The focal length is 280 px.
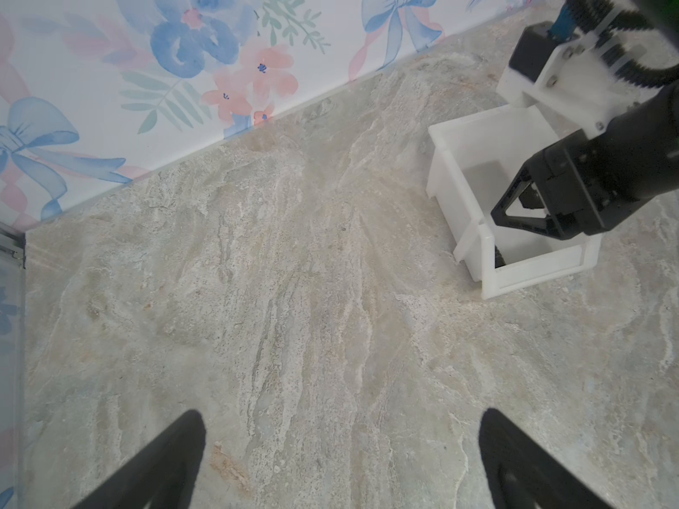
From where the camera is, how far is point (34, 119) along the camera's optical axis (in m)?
0.348

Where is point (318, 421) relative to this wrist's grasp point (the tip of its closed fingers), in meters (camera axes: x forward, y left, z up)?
(0.187, 0.023, -0.105)

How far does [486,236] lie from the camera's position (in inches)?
10.12

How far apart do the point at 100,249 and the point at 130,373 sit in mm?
177

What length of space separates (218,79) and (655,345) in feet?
1.908

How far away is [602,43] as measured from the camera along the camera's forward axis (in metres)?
0.199

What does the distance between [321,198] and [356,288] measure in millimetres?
128

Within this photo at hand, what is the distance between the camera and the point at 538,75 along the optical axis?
22.0 cm

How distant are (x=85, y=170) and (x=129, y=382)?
0.950 ft

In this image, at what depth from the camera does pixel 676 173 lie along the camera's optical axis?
0.166 meters

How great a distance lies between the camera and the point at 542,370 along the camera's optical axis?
0.903ft

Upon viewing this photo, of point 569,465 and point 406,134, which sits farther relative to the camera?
point 406,134

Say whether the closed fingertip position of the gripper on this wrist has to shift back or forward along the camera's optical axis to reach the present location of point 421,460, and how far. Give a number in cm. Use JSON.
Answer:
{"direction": "forward", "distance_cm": 16.5}

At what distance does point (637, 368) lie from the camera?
265 millimetres

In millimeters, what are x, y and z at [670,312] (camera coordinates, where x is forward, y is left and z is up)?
(280, -334, -55)

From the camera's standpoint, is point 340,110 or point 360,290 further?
point 340,110

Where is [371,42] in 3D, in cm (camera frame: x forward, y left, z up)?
(45.2, -5.2, 31.5)

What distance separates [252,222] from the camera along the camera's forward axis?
38.4cm

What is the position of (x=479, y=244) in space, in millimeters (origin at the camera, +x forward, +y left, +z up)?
(269, -134, 9)

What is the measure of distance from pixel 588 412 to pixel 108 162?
25.08 inches

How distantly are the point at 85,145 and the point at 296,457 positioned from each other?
17.81 inches

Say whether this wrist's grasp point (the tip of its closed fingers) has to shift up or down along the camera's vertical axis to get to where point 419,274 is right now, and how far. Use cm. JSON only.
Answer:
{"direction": "up", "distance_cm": 2.9}

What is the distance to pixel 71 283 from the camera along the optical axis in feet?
1.253

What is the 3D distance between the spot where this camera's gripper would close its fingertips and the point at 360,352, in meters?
0.214

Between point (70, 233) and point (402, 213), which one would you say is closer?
point (402, 213)

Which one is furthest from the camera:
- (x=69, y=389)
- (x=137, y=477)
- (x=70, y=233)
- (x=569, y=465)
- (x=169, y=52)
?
(x=70, y=233)

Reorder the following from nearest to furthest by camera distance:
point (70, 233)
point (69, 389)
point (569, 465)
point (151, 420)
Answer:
point (569, 465)
point (151, 420)
point (69, 389)
point (70, 233)
